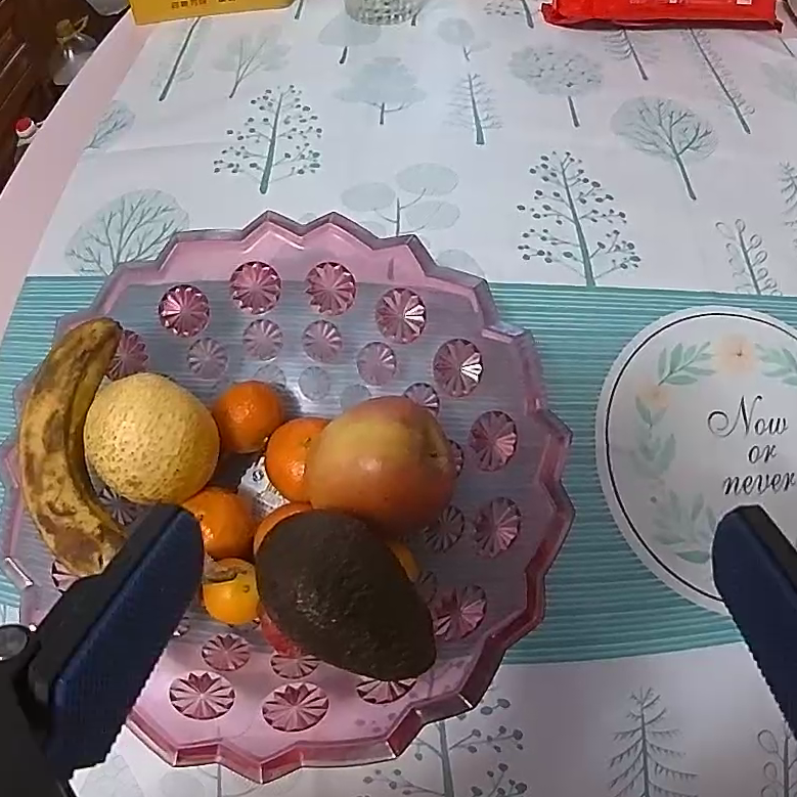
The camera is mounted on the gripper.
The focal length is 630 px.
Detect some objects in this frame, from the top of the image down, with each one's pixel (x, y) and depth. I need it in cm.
1. yellow round citrus fruit: [246, 414], 30.7 cm
2. yellow round citrus fruit: [146, 438], 25.0 cm
3. red apple: [387, 462], 25.8 cm
4. brown spotted banana: [57, 492], 24.1 cm
5. yellow round citrus fruit: [224, 520], 28.1 cm
6. dark avocado: [325, 580], 21.4 cm
7. yellow round citrus fruit: [229, 592], 25.8 cm

